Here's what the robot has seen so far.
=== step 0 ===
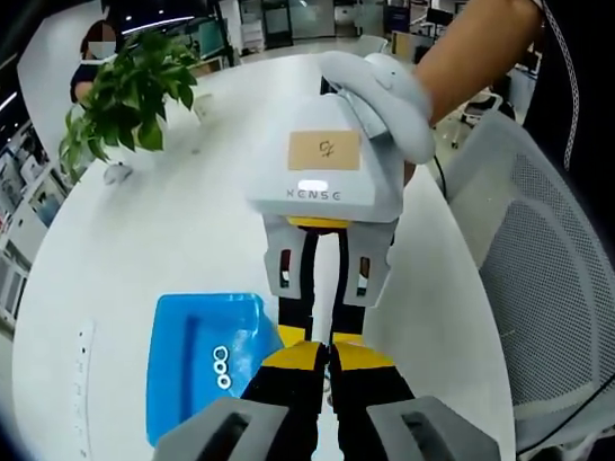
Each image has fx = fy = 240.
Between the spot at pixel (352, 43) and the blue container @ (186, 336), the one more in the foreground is the blue container @ (186, 336).
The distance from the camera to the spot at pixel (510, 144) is 22.3cm.
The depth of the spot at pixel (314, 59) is 110.4cm.
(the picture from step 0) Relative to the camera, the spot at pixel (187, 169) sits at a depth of 46.1cm.
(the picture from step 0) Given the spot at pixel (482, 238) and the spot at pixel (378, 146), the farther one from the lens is the spot at pixel (482, 238).
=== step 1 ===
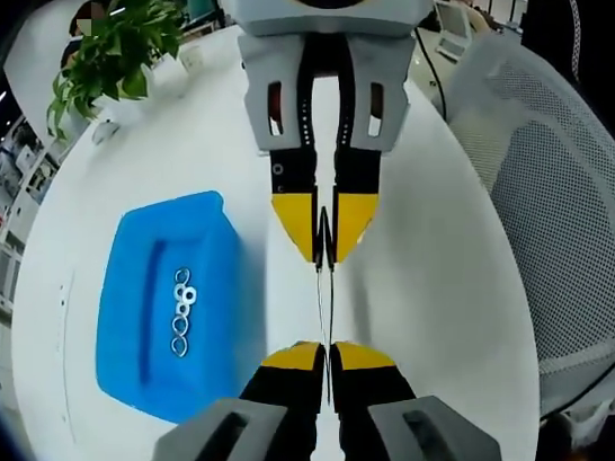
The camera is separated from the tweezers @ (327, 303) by 17.2cm.
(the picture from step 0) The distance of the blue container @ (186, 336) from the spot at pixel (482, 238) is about 42.1cm.
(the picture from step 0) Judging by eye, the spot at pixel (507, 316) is 21.3cm from the camera.
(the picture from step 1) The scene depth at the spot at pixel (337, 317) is 16.5cm.
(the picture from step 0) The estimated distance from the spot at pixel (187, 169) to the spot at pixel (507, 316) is 62.6cm.
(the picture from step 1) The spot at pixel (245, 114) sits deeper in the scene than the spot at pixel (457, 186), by 11.9cm.
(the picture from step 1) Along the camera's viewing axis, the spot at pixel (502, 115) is 20.1cm out.
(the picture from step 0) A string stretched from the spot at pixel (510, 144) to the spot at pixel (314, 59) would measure 125.5cm.
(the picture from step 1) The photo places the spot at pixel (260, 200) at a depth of 23.2cm.
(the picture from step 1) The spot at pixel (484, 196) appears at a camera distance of 19.6cm.
